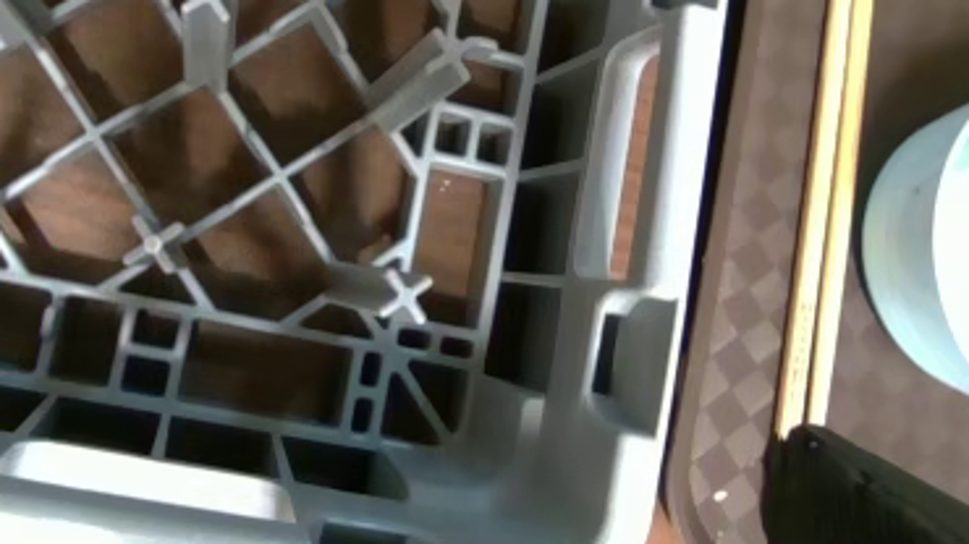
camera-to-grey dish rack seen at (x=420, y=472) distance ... 22.8 centimetres
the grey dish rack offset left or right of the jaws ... right by 1.7 centimetres
